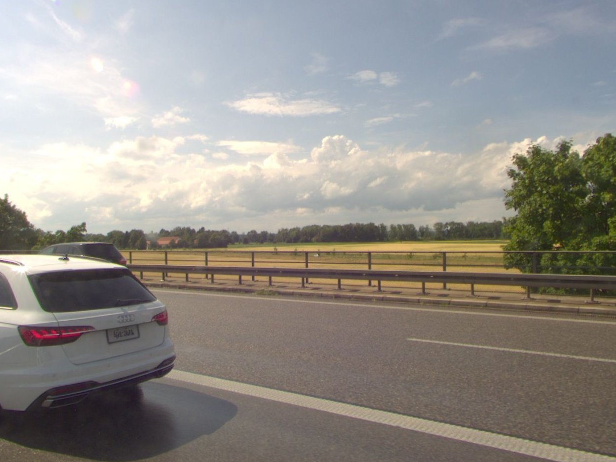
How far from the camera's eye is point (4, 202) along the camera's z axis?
4149 centimetres

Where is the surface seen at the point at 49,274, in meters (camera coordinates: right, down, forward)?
(-2.21, 0.36, 3.98)

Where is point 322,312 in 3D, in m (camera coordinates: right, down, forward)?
(0.31, 1.79, 11.21)

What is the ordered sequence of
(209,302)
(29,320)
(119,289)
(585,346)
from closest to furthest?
(29,320) < (119,289) < (585,346) < (209,302)

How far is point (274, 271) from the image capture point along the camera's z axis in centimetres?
1636

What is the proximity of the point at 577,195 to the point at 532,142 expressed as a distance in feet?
7.92

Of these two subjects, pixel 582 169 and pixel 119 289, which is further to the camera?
pixel 582 169

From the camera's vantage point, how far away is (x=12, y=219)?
42658 mm

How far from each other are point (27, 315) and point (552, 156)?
1969 cm

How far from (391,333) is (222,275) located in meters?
11.5

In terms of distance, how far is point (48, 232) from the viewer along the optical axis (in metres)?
41.3

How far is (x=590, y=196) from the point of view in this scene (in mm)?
21292

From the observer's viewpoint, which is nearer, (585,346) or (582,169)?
(585,346)

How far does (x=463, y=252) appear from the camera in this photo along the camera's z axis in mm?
14397

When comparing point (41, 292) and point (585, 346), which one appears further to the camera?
point (585, 346)

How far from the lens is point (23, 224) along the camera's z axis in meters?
42.7

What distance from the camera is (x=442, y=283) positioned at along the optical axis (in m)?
13.5

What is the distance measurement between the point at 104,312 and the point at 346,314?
24.9 ft

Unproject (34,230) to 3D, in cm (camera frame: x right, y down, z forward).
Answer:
(-2593, -8, 4402)

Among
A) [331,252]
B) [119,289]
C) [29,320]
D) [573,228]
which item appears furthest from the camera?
[573,228]

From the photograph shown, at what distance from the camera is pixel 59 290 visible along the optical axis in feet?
12.9

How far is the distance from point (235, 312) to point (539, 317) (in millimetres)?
6514

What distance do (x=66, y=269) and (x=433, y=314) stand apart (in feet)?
28.1
